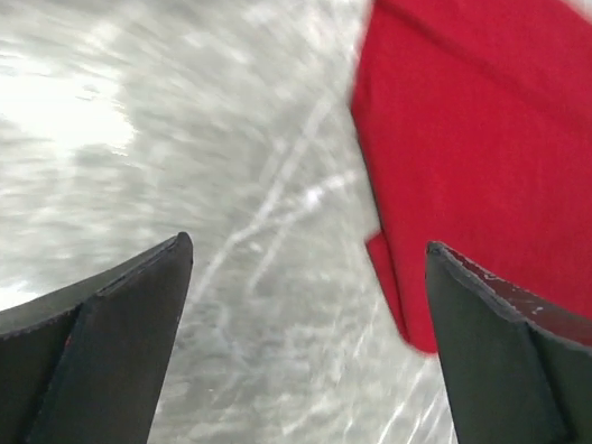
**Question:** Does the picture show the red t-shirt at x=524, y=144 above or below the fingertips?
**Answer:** above

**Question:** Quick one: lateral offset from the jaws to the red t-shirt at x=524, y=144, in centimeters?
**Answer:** right: 19.7 cm

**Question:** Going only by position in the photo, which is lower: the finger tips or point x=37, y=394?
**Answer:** point x=37, y=394

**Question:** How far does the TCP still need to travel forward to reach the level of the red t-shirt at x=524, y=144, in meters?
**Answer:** 0.232 m

